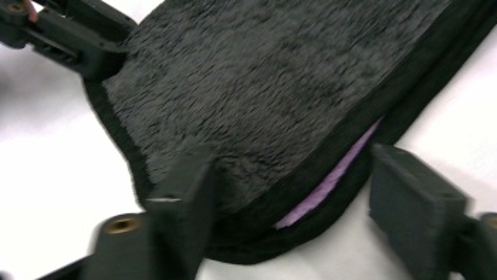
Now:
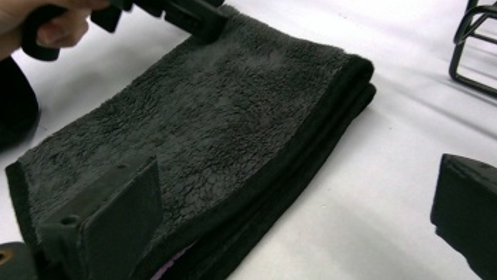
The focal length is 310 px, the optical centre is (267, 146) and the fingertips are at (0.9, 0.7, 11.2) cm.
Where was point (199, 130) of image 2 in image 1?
[322, 0]
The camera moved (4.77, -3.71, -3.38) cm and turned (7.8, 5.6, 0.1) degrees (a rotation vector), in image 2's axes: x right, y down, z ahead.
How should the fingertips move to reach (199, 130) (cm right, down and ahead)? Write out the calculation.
Match in image 1: (322, 0)
Lens distortion: small
With the camera's turn undone = (322, 0) rotated by (-7.8, -5.6, -0.1) degrees = (289, 50)
Disparity in x = 289 - 199 = 90 px
Pixels from centre = 289 - 267 = 22 px
Depth = (focal length × move right - pixels from centre × move ahead) / disparity = (310 × 4.77 - 22 × (-3.38)) / 90 = (1478.7 - (-74.36)) / 90 = 1553.06 / 90 = 17.3 cm
Right of the camera = (x - centre x) × depth / focal length = (199 - 267) × 17.3 / 310 = -3.8 cm
Down from the camera = (y - centre y) × depth / focal length = (130 - 146) × 17.3 / 310 = -0.9 cm
Offset = (right, down, depth) - fingertips = (-3.8, -0.9, 17.3) - (0.9, 0.7, 11.2) = (-4.7, -1.6, 6.1) cm
Between the fingers? no
